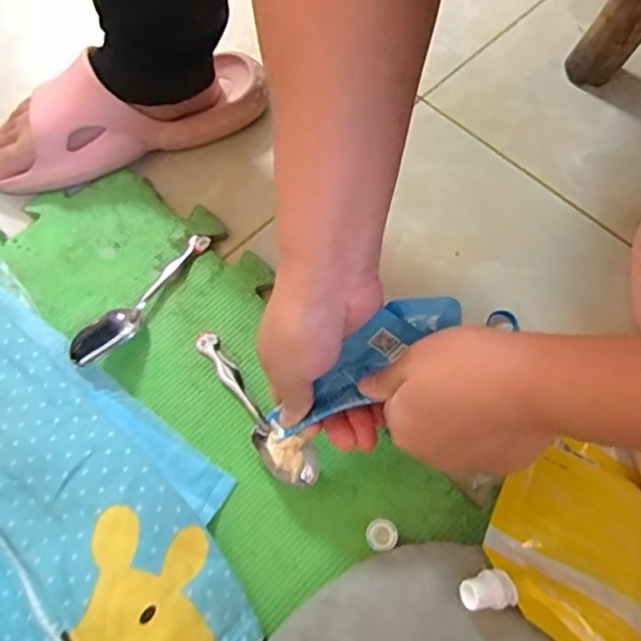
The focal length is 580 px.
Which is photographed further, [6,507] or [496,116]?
[496,116]

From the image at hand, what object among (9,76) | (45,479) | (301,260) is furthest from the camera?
(9,76)

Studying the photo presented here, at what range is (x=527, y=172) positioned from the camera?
1.703ft

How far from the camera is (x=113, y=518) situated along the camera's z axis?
1.169 feet

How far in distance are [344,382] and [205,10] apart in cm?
30.1

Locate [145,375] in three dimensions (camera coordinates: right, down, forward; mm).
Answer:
(-131, 41, 434)

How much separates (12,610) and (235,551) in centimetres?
13.3

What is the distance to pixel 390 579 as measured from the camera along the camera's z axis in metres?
0.342

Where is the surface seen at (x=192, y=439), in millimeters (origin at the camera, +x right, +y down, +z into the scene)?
(-92, 85, 414)

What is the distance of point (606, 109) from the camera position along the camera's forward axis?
542 millimetres

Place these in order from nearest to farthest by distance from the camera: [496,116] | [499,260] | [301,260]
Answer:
[301,260] → [499,260] → [496,116]

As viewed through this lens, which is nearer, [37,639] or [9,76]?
[37,639]

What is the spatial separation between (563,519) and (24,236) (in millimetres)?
464

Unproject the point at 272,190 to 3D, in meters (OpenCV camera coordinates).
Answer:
(-0.042, -0.115, 0.514)

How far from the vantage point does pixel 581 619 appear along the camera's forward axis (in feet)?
1.039

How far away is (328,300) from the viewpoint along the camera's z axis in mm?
300

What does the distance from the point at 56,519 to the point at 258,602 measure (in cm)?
13.7

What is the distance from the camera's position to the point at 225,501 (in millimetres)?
395

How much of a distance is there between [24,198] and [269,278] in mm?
238

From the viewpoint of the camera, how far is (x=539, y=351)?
24.0cm

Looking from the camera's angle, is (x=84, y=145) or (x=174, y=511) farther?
(x=84, y=145)

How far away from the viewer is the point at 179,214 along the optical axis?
50.2cm

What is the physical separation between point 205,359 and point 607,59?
44.7 centimetres
